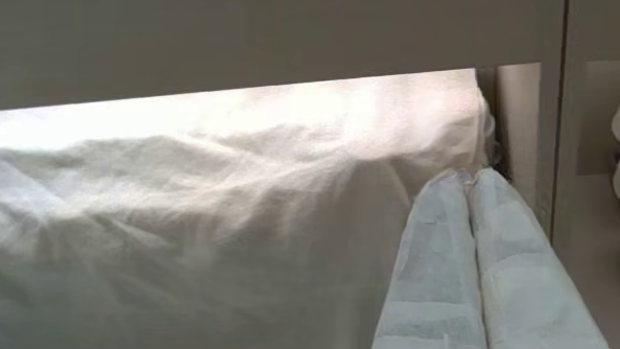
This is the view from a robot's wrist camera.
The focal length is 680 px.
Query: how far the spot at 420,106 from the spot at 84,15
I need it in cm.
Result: around 38.2 cm
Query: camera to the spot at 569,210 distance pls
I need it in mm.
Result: around 558 mm
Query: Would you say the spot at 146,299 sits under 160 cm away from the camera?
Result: yes
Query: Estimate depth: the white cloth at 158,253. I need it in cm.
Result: around 76.8 cm
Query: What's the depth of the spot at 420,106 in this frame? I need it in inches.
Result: around 30.0 in
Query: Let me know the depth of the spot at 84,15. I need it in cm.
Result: around 49.4 cm
